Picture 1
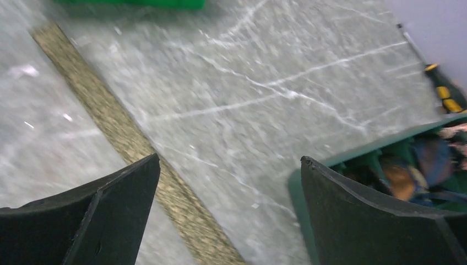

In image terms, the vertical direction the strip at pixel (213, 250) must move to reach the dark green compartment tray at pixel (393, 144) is up.
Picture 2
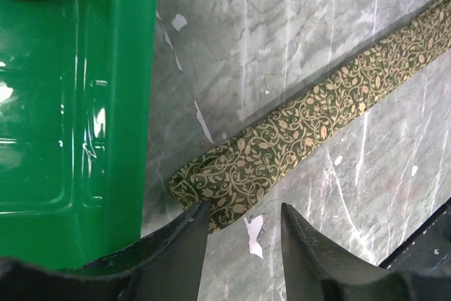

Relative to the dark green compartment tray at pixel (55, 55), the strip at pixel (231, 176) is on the right in the image.
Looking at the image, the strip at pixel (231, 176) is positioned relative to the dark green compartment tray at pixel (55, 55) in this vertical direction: down.
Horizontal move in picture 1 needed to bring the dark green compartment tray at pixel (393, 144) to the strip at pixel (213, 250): left.
